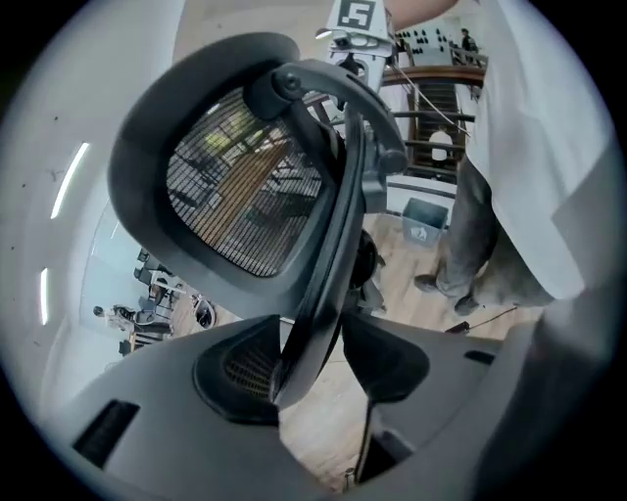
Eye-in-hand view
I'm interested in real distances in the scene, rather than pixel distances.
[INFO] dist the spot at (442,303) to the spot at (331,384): 89.3 cm.
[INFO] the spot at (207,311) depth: 170.2 cm.
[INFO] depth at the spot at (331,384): 78.1 cm.
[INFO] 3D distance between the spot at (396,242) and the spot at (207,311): 238.4 cm.
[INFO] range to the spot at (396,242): 103.8 cm.
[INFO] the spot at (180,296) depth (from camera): 250.6 cm.
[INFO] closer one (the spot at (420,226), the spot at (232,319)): The spot at (420,226).
